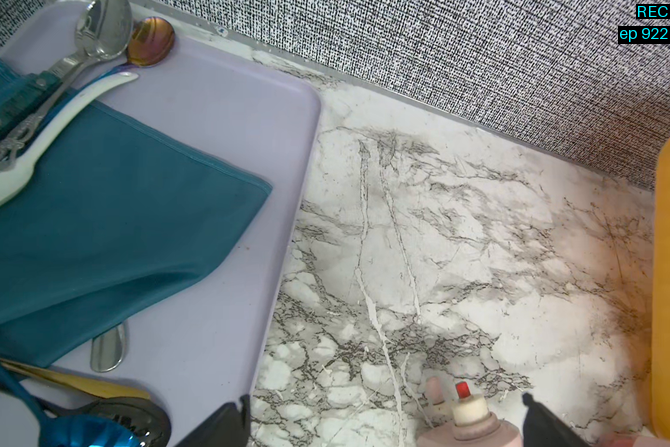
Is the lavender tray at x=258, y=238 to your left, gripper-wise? Yep.
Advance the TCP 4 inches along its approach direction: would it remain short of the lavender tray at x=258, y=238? Yep.
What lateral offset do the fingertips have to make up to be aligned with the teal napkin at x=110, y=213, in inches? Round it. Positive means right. -8
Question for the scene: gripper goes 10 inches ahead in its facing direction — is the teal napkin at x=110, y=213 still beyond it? Nope.
